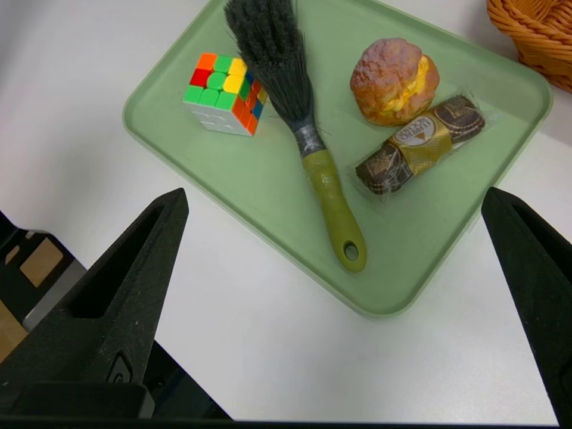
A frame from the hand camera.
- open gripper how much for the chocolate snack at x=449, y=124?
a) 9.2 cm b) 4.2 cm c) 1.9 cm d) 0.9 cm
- b) 4.2 cm
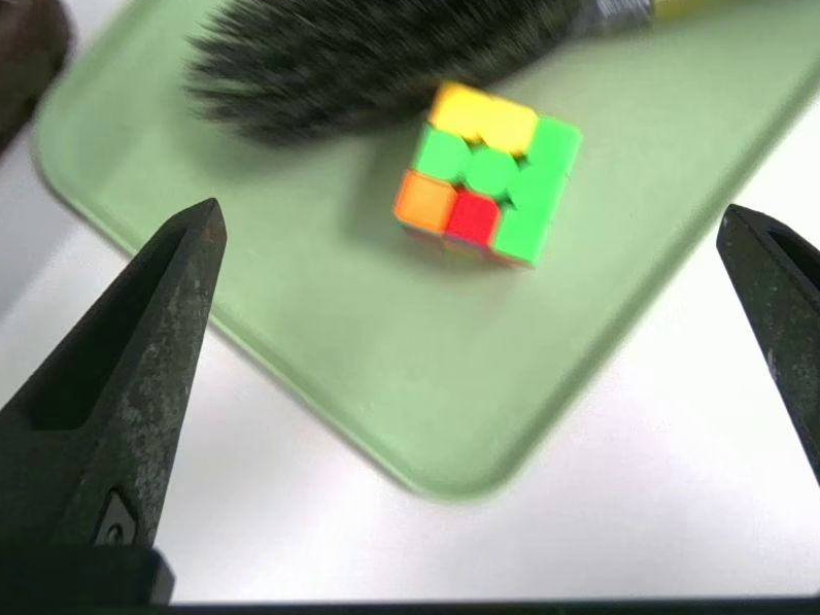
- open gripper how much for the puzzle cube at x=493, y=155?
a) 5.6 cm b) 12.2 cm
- a) 5.6 cm
